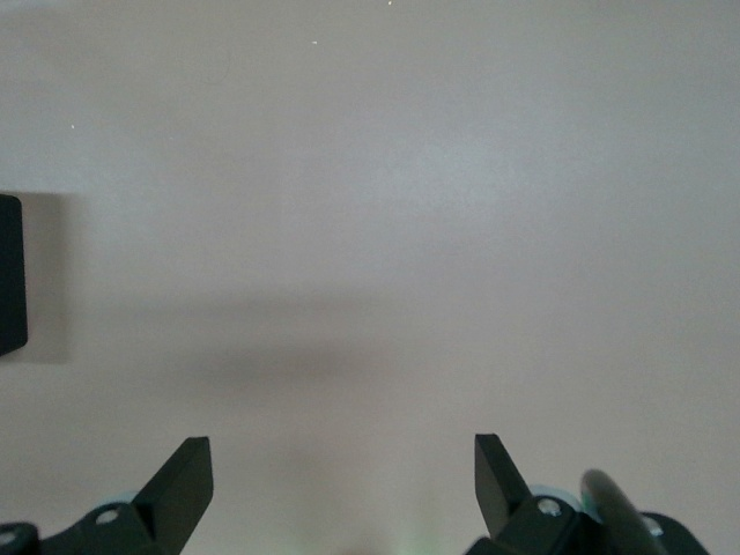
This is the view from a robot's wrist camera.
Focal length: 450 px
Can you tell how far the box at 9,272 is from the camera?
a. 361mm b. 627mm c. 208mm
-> b.
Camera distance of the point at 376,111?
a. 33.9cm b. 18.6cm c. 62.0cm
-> c.
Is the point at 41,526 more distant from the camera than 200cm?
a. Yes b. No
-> b.
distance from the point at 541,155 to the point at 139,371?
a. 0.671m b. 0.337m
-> a.
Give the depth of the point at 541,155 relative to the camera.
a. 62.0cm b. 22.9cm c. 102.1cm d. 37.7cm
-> a.
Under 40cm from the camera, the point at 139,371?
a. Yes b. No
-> b.
